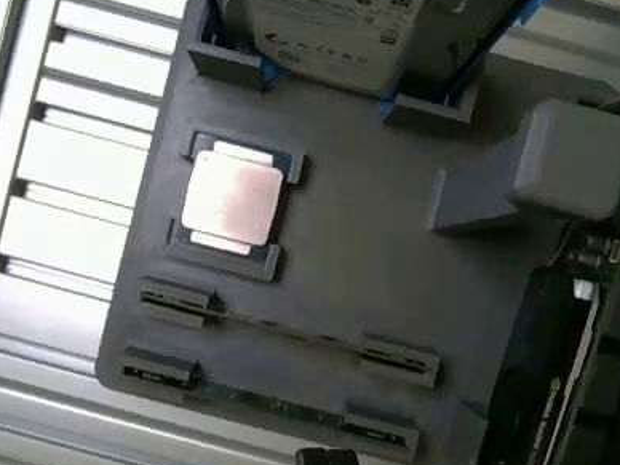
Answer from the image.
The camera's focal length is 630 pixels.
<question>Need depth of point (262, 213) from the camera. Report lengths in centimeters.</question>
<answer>Depth: 29.7 cm.</answer>
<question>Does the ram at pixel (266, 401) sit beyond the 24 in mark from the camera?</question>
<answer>Nope</answer>
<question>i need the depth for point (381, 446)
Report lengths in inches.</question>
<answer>It's 11.4 in away.</answer>
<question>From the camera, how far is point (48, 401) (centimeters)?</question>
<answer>It's about 31.2 cm away.</answer>
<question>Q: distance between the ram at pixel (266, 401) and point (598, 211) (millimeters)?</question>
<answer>It's about 188 mm.</answer>
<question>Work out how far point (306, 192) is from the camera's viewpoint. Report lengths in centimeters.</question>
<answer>I'd say 31.2 cm.</answer>
